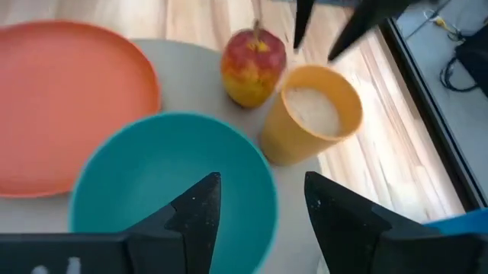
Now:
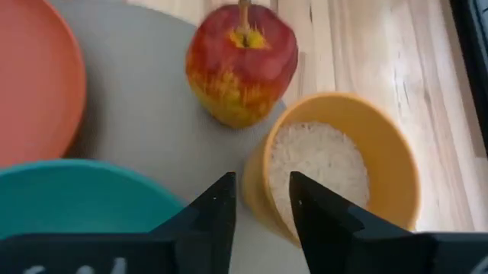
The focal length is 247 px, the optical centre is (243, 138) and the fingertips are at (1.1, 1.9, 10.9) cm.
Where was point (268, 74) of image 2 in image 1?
[273, 63]
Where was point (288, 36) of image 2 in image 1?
[280, 44]
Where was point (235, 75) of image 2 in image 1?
[255, 65]
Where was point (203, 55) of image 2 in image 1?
[234, 58]
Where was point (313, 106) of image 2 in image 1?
[301, 74]
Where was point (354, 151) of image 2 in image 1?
[328, 100]
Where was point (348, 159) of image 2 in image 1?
[325, 105]
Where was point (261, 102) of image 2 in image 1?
[270, 81]
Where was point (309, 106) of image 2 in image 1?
[299, 74]
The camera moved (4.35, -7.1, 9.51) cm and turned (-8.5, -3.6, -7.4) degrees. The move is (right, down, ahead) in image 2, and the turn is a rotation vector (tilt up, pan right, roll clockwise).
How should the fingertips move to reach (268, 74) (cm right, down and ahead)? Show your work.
Same point in image 1: (273, 63)
Lens distortion: small
Without the rotation = (273, 63) rotated by (8.5, 3.6, 7.4) degrees = (304, 26)
Parallax in y = 26 - 74 = -48 px
Pixels from centre = 26 - 138 = -112 px
Depth = (focal length * move down - pixels from centre * move ahead) / parallax = (247 * (-7.1) - (-112) * 9.51) / (-48) = (-1753.7 - (-1065.12)) / (-48) = -688.58 / (-48) = 14.3 cm
Right of the camera = (x - centre x) * depth / focal length = (268 - 243) * 14.3 / 247 = 1.4 cm
Down from the camera = (y - centre y) * depth / focal length = (74 - 138) * 14.3 / 247 = -3.7 cm
From the fingertips = (right, down, depth) - fingertips = (1.4, -3.7, 14.3) - (1.1, 1.9, 10.9) = (0.3, -5.6, 3.4) cm
If I closed now, would that point be between the fingertips? no
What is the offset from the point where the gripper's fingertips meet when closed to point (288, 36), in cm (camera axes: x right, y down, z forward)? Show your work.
Same point in image 1: (280, 44)
Lens distortion: small
Without the rotation = (280, 44) rotated by (8.5, 3.6, 7.4) degrees = (315, 5)
Parallax in y = 5 - 36 = -31 px
Pixels from centre = 5 - 138 = -133 px
Depth = (focal length * move down - pixels from centre * move ahead) / parallax = (247 * (-7.1) - (-133) * 9.51) / (-31) = (-1753.7 - (-1264.83)) / (-31) = -488.87 / (-31) = 15.8 cm
Right of the camera = (x - centre x) * depth / focal length = (288 - 243) * 15.8 / 247 = 2.9 cm
Down from the camera = (y - centre y) * depth / focal length = (36 - 138) * 15.8 / 247 = -6.5 cm
From the fingertips = (right, down, depth) - fingertips = (2.9, -6.5, 15.8) - (1.1, 1.9, 10.9) = (1.8, -8.4, 4.9) cm
If I closed now, would that point be between the fingertips? no
